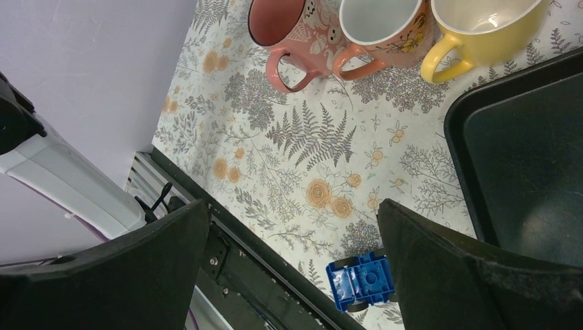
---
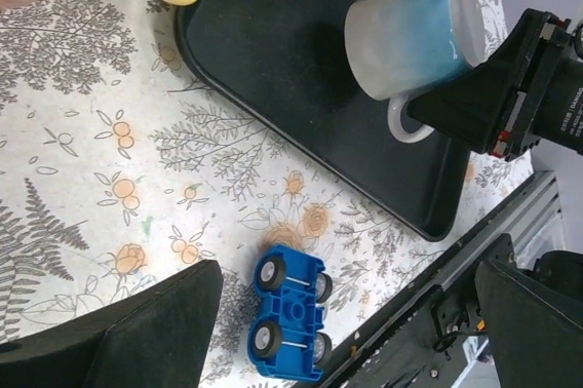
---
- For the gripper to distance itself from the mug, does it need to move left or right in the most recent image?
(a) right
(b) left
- (b)
